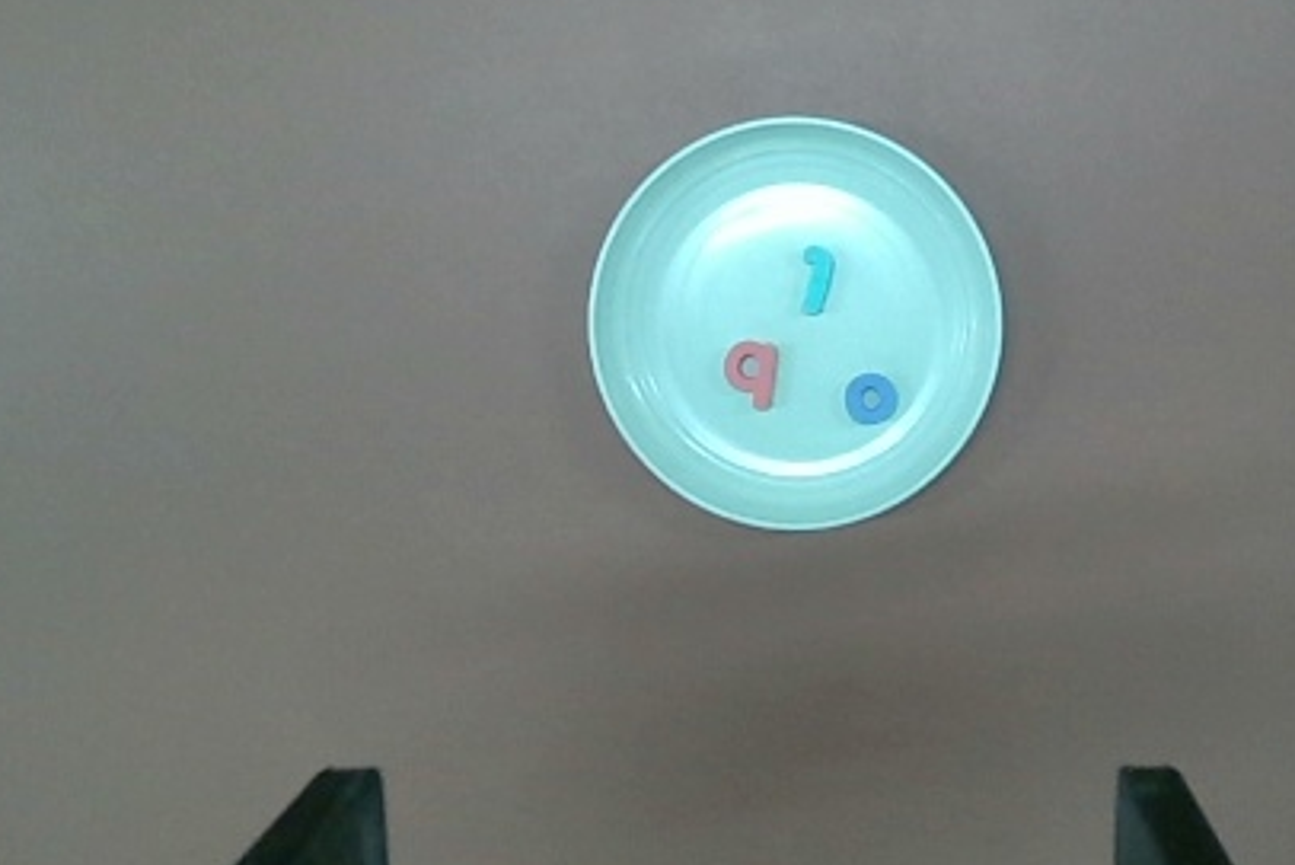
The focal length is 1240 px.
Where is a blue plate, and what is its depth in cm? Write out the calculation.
Location: (799, 288)
Endpoints: (795, 119), (795, 528)
Apparent span = 528 - 119 = 409 px
Actual span ≈ 19.7 cm
Distance = focal length · actual span / apparent span = 1240 · 19.7 / 409 = 59.7 cm
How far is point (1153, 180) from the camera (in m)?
0.61
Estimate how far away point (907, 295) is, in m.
0.61
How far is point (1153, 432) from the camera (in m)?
0.62
